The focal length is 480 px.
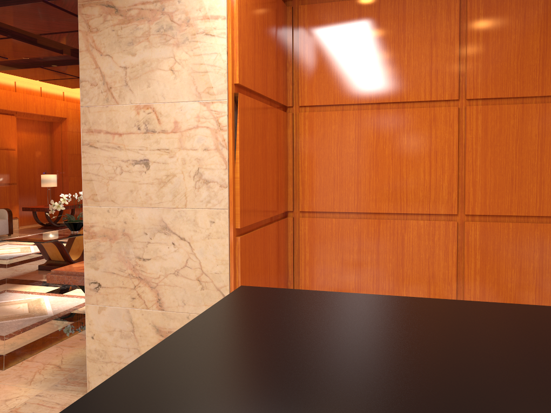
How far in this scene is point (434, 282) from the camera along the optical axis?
3438 millimetres

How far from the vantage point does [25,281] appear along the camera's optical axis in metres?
6.08

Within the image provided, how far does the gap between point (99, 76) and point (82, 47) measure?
0.70 ft

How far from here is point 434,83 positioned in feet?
10.9

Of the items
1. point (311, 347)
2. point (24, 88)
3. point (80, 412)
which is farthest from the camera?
point (24, 88)

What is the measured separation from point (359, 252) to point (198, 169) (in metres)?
1.50

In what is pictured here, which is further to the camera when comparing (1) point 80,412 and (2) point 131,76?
(2) point 131,76

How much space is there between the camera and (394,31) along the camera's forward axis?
3368mm

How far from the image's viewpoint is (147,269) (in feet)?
9.18

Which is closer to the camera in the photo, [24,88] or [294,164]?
[294,164]

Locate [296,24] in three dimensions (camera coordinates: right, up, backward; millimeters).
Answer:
(157, 1383, -3575)

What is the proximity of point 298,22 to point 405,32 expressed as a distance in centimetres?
79

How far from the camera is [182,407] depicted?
0.58m

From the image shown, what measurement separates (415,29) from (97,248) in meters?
2.58

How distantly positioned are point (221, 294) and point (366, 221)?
4.42 feet

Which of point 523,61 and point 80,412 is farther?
point 523,61

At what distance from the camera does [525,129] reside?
3.19 m

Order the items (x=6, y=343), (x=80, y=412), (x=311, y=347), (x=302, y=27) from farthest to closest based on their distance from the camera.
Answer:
(x=6, y=343), (x=302, y=27), (x=311, y=347), (x=80, y=412)

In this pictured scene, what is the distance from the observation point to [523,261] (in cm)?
327

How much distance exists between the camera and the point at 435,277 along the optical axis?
3.43 m

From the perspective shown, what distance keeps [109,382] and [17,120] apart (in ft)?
41.6

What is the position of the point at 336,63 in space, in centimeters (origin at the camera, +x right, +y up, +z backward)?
(45, 105, -350)

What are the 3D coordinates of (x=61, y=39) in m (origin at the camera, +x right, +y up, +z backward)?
(-3.08, 2.41, -6.79)
